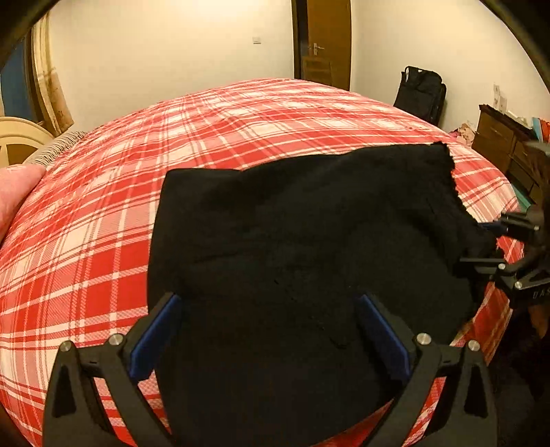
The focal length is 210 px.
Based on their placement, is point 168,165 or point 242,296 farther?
point 168,165

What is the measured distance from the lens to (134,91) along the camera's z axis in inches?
52.22

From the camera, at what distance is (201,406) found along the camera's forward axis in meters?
0.072

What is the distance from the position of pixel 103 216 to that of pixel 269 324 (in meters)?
0.247

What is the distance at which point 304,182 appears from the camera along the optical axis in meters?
0.158

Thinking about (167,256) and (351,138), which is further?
(351,138)

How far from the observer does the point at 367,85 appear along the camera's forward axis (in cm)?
197.5

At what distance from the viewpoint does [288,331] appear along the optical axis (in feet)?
0.323

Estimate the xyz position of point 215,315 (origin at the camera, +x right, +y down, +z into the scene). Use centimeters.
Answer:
(-2.8, 4.3, 10.4)

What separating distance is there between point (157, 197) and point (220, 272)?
173mm

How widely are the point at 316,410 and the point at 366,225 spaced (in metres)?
0.120

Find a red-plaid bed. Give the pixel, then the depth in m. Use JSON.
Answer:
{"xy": [241, 117], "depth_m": 0.428}

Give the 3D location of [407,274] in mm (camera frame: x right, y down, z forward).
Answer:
(94, 27, 118)

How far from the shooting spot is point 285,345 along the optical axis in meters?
0.094

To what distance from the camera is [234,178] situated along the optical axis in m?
0.157

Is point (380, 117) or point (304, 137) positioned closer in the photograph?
point (304, 137)

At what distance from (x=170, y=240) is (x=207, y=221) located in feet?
0.094

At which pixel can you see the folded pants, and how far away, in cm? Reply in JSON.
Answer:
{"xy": [303, 261], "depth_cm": 12.4}

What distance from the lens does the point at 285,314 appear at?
105 mm
